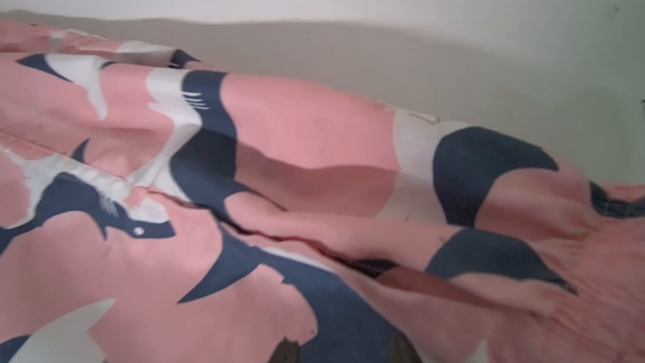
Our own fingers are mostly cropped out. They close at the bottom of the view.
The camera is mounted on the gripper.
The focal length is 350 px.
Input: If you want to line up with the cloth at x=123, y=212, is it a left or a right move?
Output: For the cloth at x=123, y=212, it's left.
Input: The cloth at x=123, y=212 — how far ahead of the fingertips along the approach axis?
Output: That'd be 0.084 metres.
